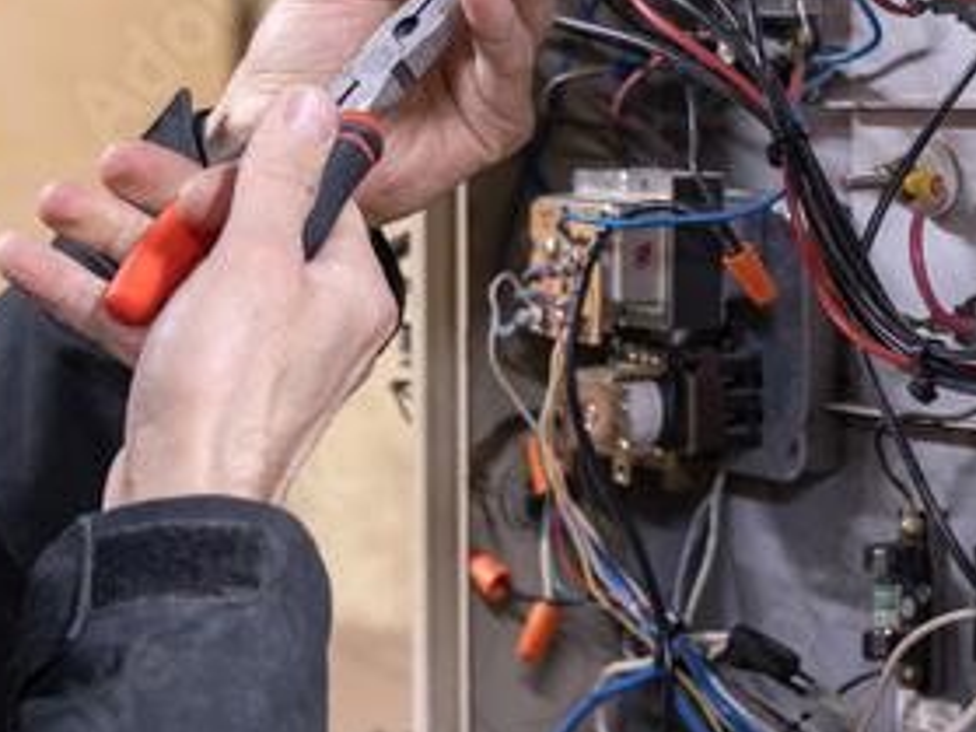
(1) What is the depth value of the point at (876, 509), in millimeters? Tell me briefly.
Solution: It's 1227 millimeters away.
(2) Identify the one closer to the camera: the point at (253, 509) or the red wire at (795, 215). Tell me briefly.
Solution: I'd say the point at (253, 509).
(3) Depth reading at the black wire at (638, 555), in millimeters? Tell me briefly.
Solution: That's 1244 millimeters.
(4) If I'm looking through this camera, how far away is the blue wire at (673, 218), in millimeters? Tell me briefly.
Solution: The camera is 1193 millimeters from the blue wire at (673, 218).
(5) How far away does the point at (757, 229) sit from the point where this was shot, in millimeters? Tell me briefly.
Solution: It's roughly 1231 millimeters from the lens.
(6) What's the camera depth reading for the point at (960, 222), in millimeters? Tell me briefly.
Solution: I'd estimate 1178 millimeters.
